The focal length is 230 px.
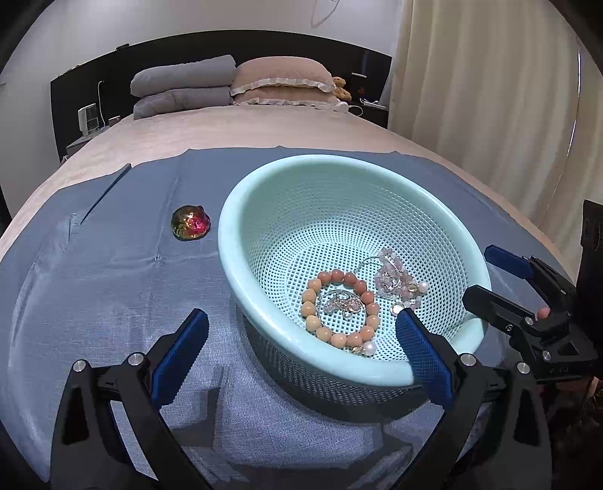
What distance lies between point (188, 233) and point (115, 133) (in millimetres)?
949

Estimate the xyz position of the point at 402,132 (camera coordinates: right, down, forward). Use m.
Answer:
(0.747, -0.827, 1.451)

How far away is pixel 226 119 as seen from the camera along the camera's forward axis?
0.76 metres

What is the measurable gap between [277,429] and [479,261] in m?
0.20

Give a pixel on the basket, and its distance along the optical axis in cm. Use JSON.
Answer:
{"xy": [264, 196], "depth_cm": 18.9}

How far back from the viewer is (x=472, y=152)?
95.6 centimetres

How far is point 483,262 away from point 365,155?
44.4cm

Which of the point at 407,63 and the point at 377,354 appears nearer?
the point at 377,354

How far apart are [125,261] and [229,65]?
1332mm

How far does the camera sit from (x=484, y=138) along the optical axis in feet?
2.77

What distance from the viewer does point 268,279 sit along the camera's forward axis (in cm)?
19.8

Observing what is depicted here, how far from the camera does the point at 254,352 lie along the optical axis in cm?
15.4

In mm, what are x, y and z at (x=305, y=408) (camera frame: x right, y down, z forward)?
(3, 107, 125)

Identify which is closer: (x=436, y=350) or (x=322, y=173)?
(x=436, y=350)

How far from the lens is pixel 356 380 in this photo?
8.6 cm

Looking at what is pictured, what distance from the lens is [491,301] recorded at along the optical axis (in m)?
0.10

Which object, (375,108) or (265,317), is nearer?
(265,317)

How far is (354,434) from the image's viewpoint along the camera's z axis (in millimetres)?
112
